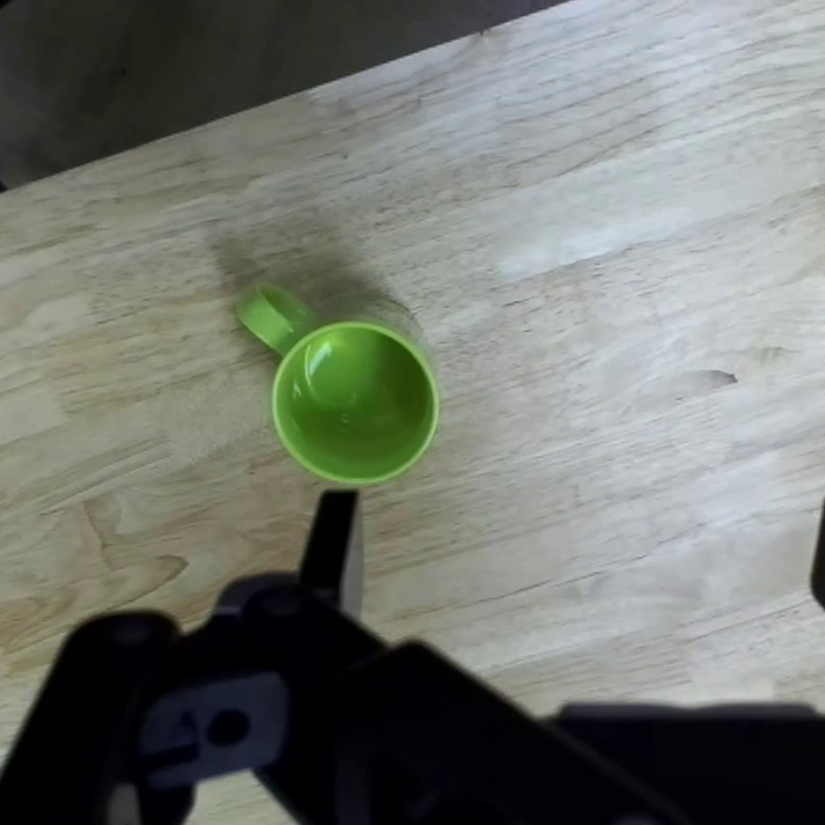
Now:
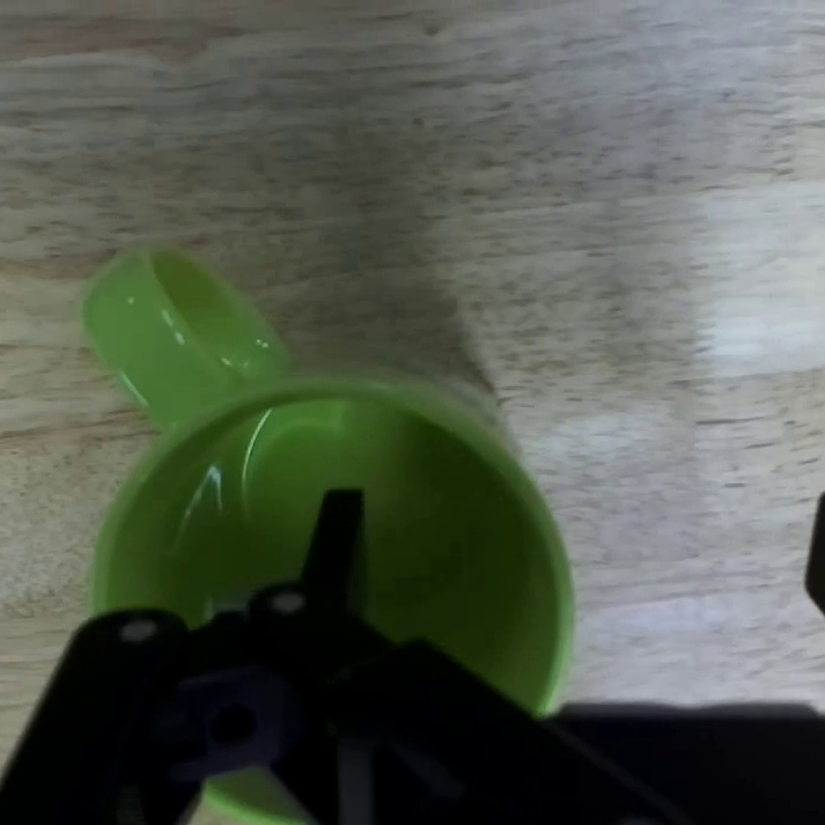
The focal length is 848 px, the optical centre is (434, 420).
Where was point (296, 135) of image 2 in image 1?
[295, 215]
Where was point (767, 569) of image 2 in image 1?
[552, 365]
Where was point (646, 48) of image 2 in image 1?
[441, 144]
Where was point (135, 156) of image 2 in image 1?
[226, 239]
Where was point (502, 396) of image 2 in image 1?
[413, 312]
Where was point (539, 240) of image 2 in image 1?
[414, 238]
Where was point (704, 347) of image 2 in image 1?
[498, 271]
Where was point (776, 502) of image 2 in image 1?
[548, 334]
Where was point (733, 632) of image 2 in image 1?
[544, 398]
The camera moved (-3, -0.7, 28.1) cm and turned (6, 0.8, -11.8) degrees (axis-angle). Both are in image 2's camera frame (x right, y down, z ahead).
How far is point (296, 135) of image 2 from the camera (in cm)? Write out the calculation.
Match in image 1: (295, 215)
Lens distortion: small
With the camera's turn undone = (295, 215) rotated by (-6, -0.8, 11.8) degrees = (321, 281)
Parallax in y = 281 - 135 = 146 px
Pixels from centre = 281 - 420 = -139 px
Depth = (focal length × move down - pixels from centre × move ahead) / parallax = (848 × (-0.7) - (-139) × 28.1) / 146 = (-593.6 - (-3905.9)) / 146 = 3312.3 / 146 = 22.7 cm
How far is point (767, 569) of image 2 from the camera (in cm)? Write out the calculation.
Match in image 1: (552, 365)
Lens distortion: small
With the camera's turn undone = (552, 365) rotated by (-6, -0.8, 11.8) degrees = (540, 477)
Parallax in x = 540 - 767 = -227 px
Pixels from centre = 540 - 434 = 106 px
Depth = (focal length × move right - pixels from centre × move ahead) / parallax = (848 × (-3) - 106 × 28.1) / (-227) = (-2544 - 2978.6) / (-227) = -5522.6 / (-227) = 24.3 cm
